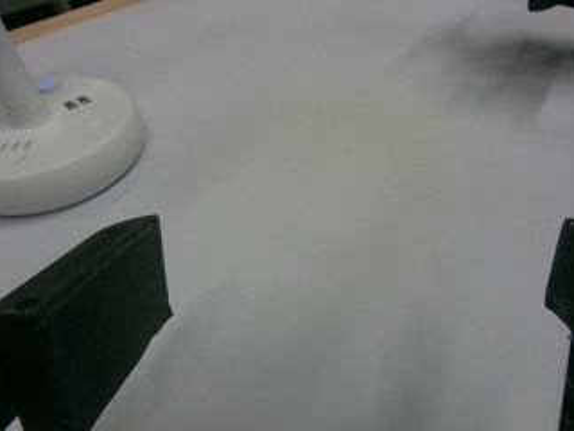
Estimate the true distance between pixel column 38, row 243 and pixel column 506, row 144.
11.8 inches

Let me check the distance from pixel column 51, row 313 to pixel column 278, row 148.
8.7 inches

What's the depth to pixel column 357, row 255?
8.0 inches

Could you estimate how far pixel column 540, row 65 is from the camera?
13.7 inches

Pixel column 51, row 313 is how far from the camera?
2.4 inches

At what distance from the camera does pixel column 278, row 148 appear?
10.7 inches

